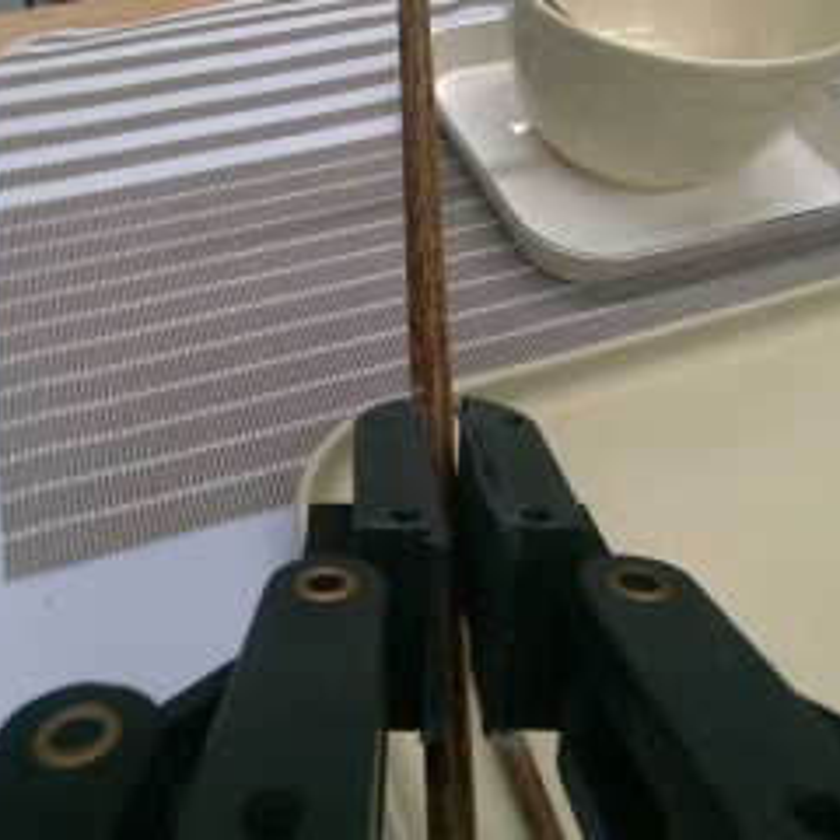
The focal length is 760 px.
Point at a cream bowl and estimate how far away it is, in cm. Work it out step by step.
Position in the image: (666, 85)
Endpoints: (519, 94), (817, 94)
Span in pixels = 817 - 519 = 298 px
True span ~ 9.3 cm
Depth = focal length * true span / span in pixels = 760 * 9.3 / 298 = 23.7 cm
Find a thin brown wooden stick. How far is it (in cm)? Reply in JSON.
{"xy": [446, 750], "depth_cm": 8.5}
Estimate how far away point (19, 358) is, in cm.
24.1
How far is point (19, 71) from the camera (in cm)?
33.4
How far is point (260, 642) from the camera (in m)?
0.064
